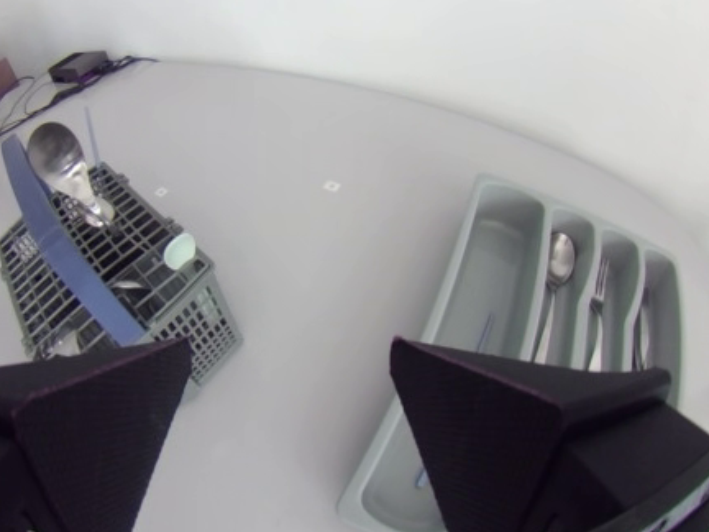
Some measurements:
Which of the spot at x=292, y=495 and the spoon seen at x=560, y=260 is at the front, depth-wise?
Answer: the spot at x=292, y=495
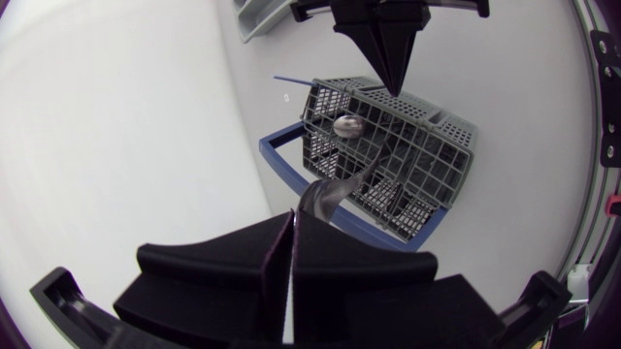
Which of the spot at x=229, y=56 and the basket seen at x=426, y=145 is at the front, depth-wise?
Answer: the basket seen at x=426, y=145
